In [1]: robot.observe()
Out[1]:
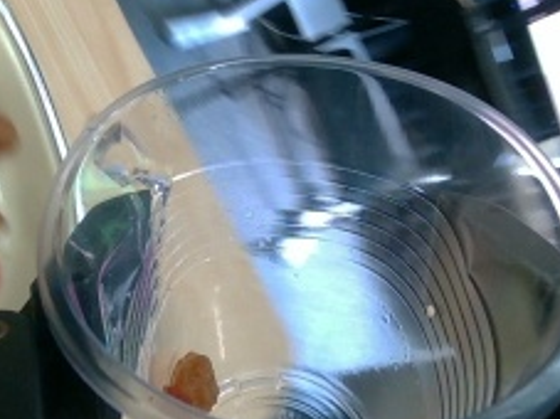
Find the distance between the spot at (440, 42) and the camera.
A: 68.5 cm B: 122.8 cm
B
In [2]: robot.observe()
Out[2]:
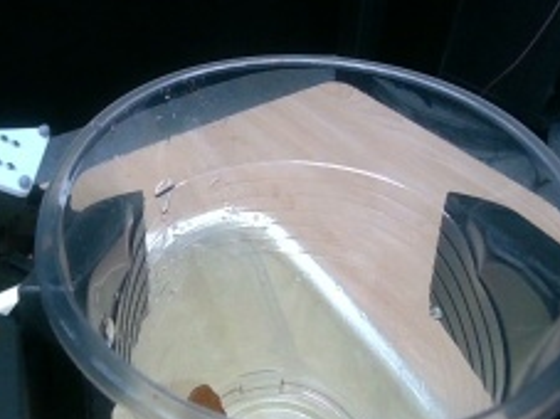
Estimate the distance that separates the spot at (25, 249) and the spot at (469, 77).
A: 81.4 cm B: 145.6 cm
B
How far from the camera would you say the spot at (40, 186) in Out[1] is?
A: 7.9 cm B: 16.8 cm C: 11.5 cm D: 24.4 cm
B
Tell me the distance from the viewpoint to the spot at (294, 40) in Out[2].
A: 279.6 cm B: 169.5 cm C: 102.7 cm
B
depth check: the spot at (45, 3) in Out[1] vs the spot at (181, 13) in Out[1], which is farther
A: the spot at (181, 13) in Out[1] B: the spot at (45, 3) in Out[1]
A
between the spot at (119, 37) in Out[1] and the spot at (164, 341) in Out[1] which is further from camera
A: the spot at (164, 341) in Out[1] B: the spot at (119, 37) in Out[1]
B
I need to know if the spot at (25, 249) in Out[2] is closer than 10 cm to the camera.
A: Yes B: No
B
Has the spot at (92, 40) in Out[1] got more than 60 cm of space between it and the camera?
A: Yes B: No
B
